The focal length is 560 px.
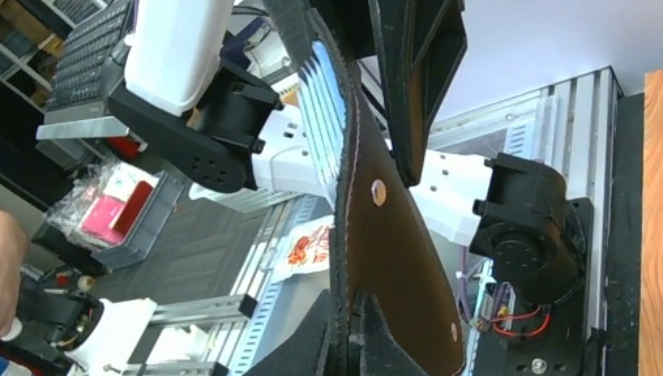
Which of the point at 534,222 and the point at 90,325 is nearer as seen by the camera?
the point at 534,222

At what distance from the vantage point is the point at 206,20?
0.383m

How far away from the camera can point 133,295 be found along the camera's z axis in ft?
10.646

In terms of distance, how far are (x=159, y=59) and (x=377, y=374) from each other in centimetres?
37.3

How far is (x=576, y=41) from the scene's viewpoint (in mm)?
667

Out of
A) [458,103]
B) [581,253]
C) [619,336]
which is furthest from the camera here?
[458,103]

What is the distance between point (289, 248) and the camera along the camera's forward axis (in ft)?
2.854

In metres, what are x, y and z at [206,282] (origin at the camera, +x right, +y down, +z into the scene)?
(-0.604, 0.467, 2.771)

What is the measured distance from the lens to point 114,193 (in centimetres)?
351.5

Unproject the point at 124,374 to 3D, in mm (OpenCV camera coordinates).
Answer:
(-333, 302, 912)

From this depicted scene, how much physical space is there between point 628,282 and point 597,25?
12.47 inches

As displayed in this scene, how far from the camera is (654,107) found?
0.590 m

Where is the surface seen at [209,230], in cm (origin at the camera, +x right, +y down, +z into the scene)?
(-67.0, 24.1, 316.2)

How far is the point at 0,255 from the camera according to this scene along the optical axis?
93.1 centimetres

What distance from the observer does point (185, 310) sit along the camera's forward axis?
0.930 meters

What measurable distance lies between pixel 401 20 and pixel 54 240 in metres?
4.145

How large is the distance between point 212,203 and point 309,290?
8.853 ft

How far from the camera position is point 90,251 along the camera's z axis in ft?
12.329

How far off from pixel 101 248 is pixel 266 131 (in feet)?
11.058

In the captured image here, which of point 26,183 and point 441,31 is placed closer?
point 441,31

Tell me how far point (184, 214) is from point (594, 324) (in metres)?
3.278

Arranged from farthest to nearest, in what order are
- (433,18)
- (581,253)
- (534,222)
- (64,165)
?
1. (64,165)
2. (581,253)
3. (534,222)
4. (433,18)
